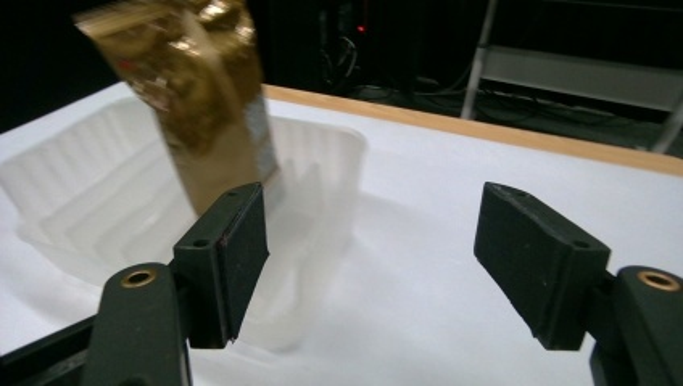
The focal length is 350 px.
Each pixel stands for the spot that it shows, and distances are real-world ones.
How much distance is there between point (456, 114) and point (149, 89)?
1764mm

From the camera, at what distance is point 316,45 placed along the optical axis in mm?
1522

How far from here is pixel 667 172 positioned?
36.0cm

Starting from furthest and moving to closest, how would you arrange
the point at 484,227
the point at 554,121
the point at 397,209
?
the point at 554,121 > the point at 397,209 > the point at 484,227

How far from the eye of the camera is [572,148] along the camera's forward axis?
1.333ft

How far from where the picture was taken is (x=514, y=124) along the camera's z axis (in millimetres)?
1705

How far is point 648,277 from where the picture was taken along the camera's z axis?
0.063 m

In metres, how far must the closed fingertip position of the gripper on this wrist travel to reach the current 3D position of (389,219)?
0.205

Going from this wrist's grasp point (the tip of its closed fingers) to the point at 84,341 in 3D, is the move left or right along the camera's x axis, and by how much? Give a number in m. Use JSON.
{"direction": "left", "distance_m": 0.055}

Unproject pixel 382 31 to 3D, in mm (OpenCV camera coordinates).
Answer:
(201, -777, 1677)

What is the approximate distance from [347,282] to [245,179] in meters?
0.107

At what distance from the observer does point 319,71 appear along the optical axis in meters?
1.614

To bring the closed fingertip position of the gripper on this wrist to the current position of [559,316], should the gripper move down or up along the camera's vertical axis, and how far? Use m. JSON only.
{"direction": "down", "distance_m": 0.019}

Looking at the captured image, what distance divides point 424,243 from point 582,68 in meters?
1.538

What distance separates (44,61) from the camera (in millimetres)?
954

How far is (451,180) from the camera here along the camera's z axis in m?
0.352

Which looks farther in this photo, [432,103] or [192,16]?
[432,103]

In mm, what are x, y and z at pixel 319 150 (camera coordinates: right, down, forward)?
(-16, -33, 275)

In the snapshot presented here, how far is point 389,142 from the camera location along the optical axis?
411 mm

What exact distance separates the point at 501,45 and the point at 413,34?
1.259ft

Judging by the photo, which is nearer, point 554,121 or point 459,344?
point 459,344

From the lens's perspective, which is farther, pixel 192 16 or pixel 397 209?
pixel 397 209

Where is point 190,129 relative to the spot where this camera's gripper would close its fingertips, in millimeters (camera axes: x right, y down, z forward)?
(-90, -41, 78)

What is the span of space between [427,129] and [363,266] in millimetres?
225

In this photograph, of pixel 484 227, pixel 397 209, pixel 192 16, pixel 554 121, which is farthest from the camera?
pixel 554 121

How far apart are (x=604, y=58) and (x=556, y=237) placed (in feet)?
5.897

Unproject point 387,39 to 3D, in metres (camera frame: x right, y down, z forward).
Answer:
(0.223, -0.737, 1.675)
